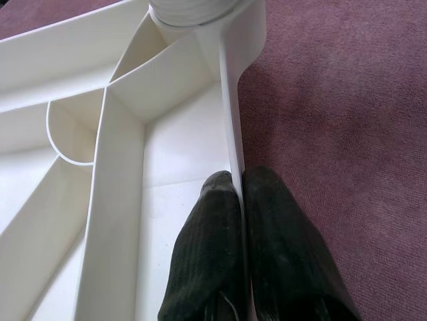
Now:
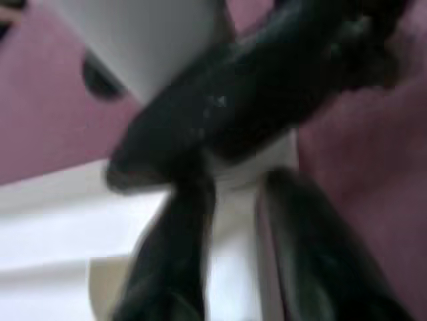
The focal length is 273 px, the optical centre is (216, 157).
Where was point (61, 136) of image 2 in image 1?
hidden
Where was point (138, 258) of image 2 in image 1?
on the gripper
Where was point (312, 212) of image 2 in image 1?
on the gripper
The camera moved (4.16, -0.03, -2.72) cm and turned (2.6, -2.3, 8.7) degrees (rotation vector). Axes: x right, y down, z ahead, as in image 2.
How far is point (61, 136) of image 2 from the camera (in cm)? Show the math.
Same point in image 1: hidden, so can't triangulate
Depth: about 27.7 cm
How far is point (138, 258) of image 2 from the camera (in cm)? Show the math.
Same point in image 1: it moves with the camera, so can't triangulate
Depth: about 6.2 cm
